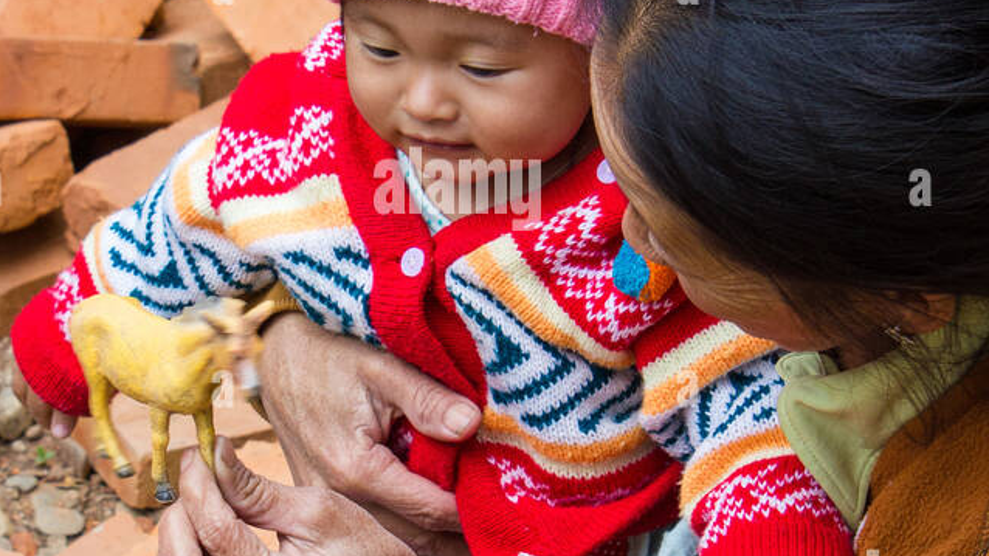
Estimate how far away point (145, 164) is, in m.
3.467
